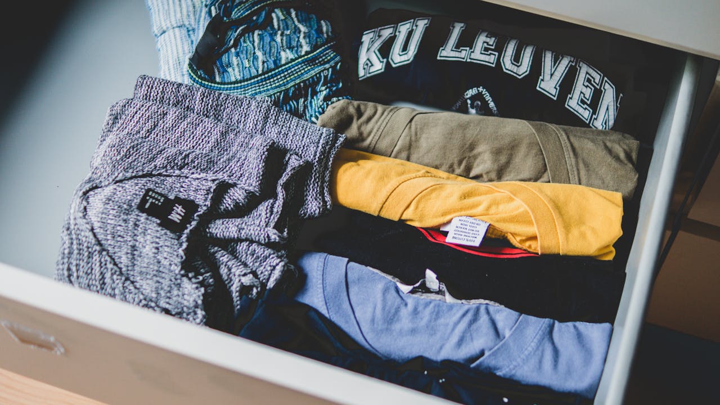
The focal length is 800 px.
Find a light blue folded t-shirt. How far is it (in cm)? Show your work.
Location: (455, 328)
Edges: (301, 289), (602, 369)
Span in the image = √((602 - 301)² + (369 - 289)²) = 311 px
Actual span ≈ 28.1 cm
Depth = focal length · actual span / span in the image = 800 · 28.1 / 311 = 72.3 cm
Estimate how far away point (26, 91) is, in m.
0.94
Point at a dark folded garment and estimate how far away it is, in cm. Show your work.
Location: (483, 271)
Edges: (319, 236), (619, 301)
Span in the image = √((619 - 319)² + (301 - 236)²) = 307 px
Actual span ≈ 29.0 cm
Depth = focal length · actual span / span in the image = 800 · 29.0 / 307 = 75.6 cm
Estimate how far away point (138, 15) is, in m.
0.99
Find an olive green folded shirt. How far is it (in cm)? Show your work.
Location: (488, 145)
Edges: (318, 122), (633, 167)
Span in the image = √((633 - 318)² + (167 - 122)²) = 318 px
Actual span ≈ 32.4 cm
Depth = focal length · actual span / span in the image = 800 · 32.4 / 318 = 81.5 cm
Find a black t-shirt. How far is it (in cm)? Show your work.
Location: (499, 73)
Edges: (357, 52), (661, 97)
Span in the image = √((661 - 357)² + (97 - 52)²) = 307 px
Actual span ≈ 33.4 cm
Depth = focal length · actual span / span in the image = 800 · 33.4 / 307 = 87.0 cm
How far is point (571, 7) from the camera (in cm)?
67.6
